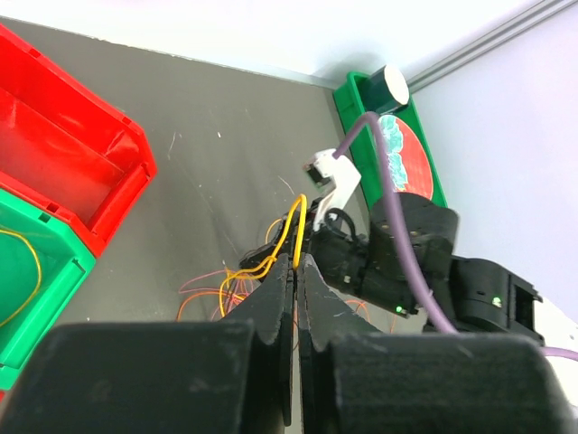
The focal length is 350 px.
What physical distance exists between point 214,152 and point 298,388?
43.9 centimetres

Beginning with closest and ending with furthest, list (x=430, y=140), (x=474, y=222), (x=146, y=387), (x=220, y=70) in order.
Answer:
(x=146, y=387)
(x=220, y=70)
(x=474, y=222)
(x=430, y=140)

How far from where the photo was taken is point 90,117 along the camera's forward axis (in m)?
0.35

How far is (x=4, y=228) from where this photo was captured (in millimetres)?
308

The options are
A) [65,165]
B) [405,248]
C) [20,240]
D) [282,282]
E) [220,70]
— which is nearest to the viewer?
[282,282]

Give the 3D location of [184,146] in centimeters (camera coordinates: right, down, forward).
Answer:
(-14.6, -9.6, 47.1)

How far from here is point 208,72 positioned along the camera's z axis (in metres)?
0.53

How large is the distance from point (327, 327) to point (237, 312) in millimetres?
24

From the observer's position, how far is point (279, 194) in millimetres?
565

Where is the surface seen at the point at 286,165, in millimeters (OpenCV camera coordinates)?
(-12, -87, 593)

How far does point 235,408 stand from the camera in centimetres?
3.2

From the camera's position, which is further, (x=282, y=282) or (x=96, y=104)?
(x=96, y=104)

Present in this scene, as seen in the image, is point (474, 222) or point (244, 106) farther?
point (474, 222)

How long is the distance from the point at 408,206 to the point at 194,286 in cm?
27.6

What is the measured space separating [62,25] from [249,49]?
0.896 feet

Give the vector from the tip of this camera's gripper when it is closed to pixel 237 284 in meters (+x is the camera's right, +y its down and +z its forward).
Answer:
(-0.075, 0.070, 0.323)

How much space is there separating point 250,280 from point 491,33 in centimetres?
73.4

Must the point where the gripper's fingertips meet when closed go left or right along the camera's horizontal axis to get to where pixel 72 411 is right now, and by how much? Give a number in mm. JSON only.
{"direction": "left", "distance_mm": 20}

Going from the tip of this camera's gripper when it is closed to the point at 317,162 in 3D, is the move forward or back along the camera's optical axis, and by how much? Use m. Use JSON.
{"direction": "forward", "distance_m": 0.185}

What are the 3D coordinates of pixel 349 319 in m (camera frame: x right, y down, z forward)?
(0.013, 0.024, 0.082)

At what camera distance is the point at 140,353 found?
1.29 inches

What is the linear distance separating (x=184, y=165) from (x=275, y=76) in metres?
0.28

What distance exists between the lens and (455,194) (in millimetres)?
859

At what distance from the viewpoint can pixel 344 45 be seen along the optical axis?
2.151ft

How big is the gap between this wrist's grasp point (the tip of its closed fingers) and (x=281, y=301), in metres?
0.06

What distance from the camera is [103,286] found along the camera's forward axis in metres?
0.36

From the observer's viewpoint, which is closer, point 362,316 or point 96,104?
point 96,104
